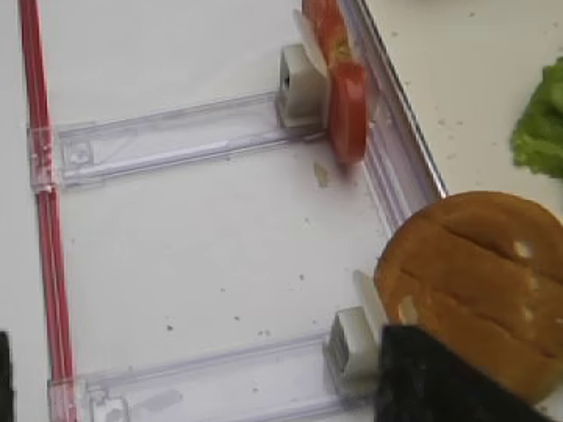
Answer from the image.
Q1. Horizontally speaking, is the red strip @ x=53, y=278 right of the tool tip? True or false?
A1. false

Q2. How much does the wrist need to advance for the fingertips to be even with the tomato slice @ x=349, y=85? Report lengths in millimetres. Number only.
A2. 232

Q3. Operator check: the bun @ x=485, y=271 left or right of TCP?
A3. right

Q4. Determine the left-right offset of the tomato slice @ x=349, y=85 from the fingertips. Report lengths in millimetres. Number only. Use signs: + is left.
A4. -72

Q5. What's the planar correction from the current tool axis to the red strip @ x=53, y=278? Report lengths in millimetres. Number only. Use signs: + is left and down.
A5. 63, 96

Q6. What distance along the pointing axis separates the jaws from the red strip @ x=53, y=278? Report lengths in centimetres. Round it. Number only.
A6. 22

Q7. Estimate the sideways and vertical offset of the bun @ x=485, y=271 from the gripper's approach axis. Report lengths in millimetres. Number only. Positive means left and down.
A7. -113, 60

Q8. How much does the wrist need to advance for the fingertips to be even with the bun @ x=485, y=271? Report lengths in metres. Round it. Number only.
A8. 0.16

